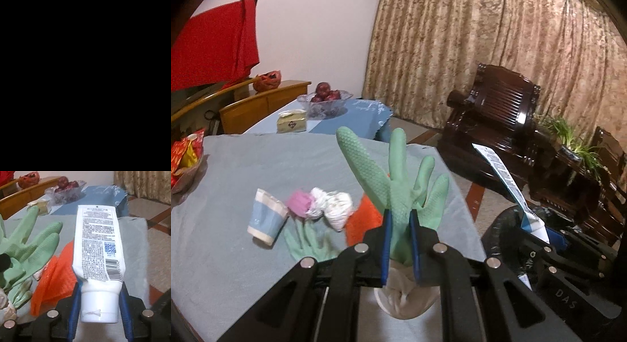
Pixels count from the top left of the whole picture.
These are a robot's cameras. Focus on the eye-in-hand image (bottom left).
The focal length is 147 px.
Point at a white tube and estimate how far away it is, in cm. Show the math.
Pixel: (98, 248)
Edges: (72, 263), (125, 265)
Size in pixels = √((125 - 72)² + (265 - 263)²) = 53 px
Actual size ≈ 4.4 cm
Distance = focal length × actual size / size in pixels = 147 × 4.4 / 53 = 12.2 cm
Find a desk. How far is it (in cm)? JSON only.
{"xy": [133, 238], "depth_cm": 40.7}
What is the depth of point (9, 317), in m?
0.236
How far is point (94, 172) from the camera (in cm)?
215.9
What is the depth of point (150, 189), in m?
2.069
